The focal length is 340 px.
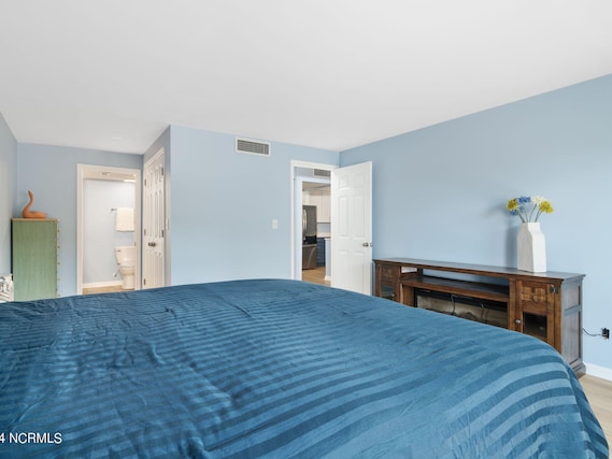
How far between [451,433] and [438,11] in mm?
2026

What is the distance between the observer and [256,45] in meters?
2.20

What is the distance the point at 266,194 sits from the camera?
449cm

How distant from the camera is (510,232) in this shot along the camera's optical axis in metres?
3.16

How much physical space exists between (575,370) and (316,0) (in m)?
3.18

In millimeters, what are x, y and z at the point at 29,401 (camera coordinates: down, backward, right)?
(360, -717, -578)

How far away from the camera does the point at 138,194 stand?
5572mm

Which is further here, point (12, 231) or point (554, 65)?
point (12, 231)

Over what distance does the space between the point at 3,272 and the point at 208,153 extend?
2.58 m

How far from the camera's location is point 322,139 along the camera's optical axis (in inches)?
177

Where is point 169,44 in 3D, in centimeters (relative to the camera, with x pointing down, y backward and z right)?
(-119, -219, -88)

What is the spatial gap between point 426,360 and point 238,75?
245cm

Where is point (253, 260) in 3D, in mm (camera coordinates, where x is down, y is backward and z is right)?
(404, -4403, -679)

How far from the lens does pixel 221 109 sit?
3356 millimetres

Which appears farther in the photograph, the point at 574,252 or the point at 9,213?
the point at 9,213

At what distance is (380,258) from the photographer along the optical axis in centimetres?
443

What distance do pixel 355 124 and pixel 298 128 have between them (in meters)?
0.67

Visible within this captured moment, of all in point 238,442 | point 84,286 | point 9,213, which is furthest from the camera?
point 84,286

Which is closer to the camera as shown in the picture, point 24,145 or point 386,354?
point 386,354

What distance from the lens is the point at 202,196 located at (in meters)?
4.01

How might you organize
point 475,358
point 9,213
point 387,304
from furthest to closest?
point 9,213 → point 387,304 → point 475,358

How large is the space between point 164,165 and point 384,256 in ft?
9.84

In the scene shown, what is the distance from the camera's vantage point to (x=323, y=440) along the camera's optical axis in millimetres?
653
